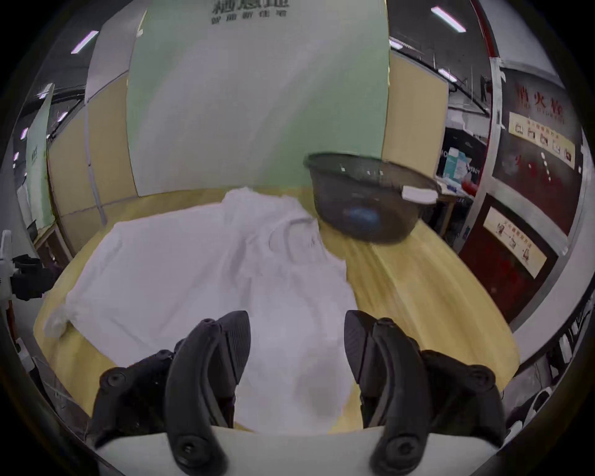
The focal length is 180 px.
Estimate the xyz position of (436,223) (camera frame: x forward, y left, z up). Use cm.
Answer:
(136.4, -135.4, 14.6)

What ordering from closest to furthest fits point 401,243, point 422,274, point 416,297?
point 416,297 < point 422,274 < point 401,243

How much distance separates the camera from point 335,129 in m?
0.58

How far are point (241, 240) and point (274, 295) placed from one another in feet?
0.52

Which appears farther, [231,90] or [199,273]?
[231,90]

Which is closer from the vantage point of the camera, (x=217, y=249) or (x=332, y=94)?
(x=217, y=249)

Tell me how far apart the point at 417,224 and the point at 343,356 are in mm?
480

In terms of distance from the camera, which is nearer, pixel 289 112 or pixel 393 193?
pixel 393 193

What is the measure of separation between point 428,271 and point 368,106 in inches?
24.47

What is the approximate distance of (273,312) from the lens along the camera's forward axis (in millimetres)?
238

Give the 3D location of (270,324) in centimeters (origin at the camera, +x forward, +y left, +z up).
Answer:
(22.1, 3.7, -11.9)

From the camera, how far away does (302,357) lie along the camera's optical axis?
185mm

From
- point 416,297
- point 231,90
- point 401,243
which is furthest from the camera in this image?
point 231,90

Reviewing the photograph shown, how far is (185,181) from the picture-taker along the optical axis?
631 millimetres

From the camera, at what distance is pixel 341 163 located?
0.55 m

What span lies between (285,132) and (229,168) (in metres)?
0.26

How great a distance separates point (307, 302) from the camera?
0.26 meters

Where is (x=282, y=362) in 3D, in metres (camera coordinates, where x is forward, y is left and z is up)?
(0.178, 0.018, -0.150)

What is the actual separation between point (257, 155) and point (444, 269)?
0.70 m

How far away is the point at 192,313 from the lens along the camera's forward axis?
22.1 centimetres

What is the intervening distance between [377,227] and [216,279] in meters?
0.34

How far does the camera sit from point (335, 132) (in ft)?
1.92

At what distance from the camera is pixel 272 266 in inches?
12.39
